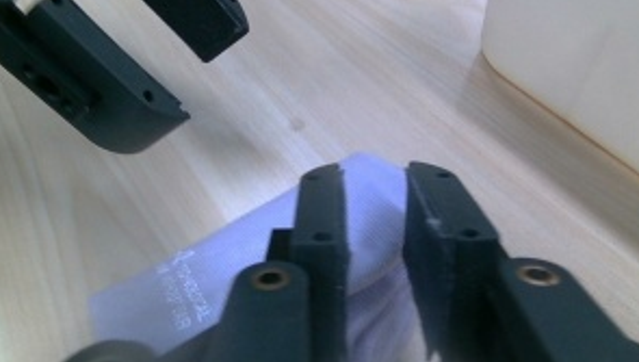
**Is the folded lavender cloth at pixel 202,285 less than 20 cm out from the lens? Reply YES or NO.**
YES

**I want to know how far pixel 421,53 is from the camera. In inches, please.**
approximately 7.9 in

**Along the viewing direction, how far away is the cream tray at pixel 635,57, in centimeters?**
approximately 13.2 cm

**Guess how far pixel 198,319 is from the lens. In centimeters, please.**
approximately 8.2 cm

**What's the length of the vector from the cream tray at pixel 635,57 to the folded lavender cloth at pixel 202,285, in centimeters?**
approximately 13.4 cm

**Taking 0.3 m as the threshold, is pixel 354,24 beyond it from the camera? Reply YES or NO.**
NO

